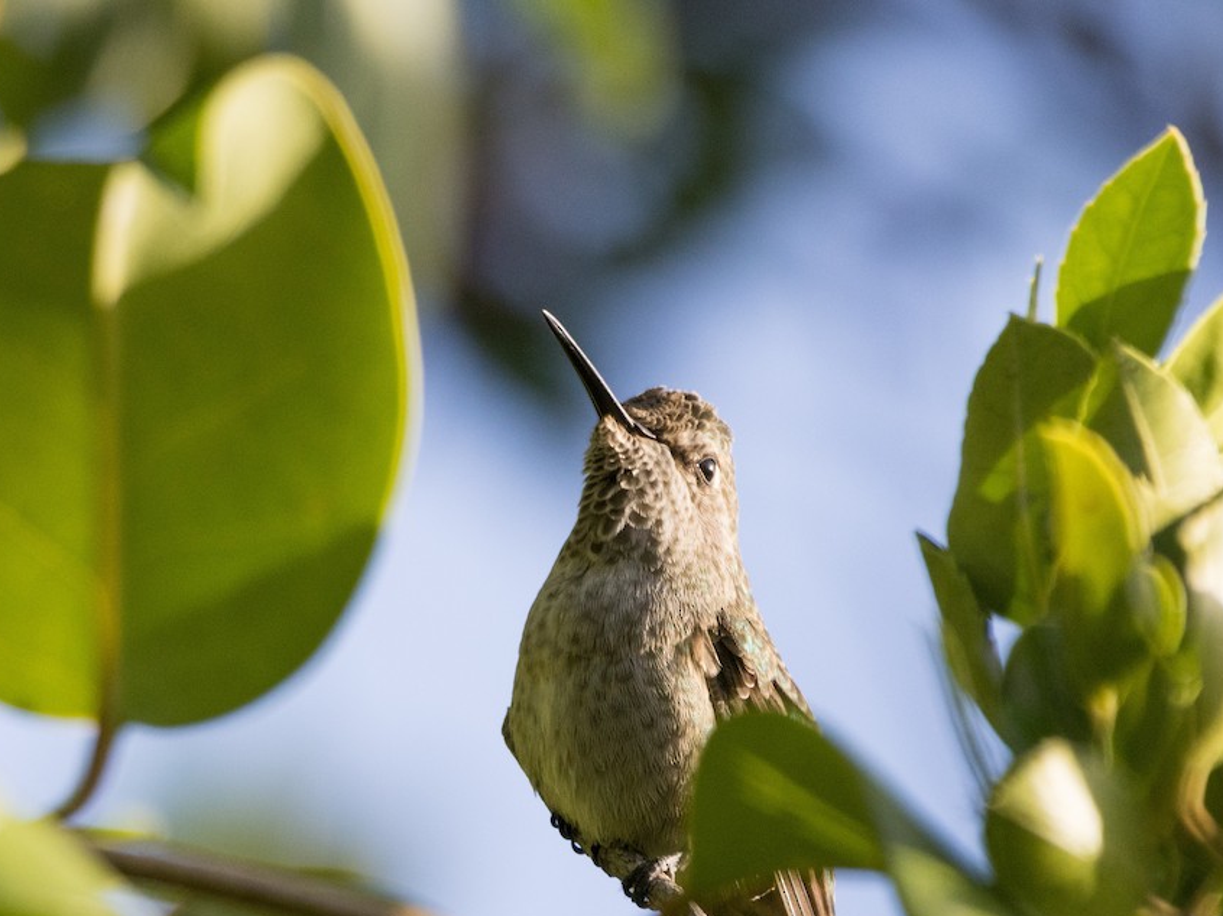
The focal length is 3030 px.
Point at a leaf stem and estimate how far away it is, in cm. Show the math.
Pixel: (90, 772)
Edges: (59, 822), (114, 723)
Span in the image = √((114 − 59)² + (822 − 723)²) = 113 px
Actual span ≈ 1.1 cm
Distance from the camera = focal length × actual span / span in the image = 3030 × 1.1 / 113 = 29.5 cm
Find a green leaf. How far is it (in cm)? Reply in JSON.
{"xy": [125, 413], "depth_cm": 29.2}
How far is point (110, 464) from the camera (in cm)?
29.3
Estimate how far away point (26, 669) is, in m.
0.297
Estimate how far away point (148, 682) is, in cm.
29.8
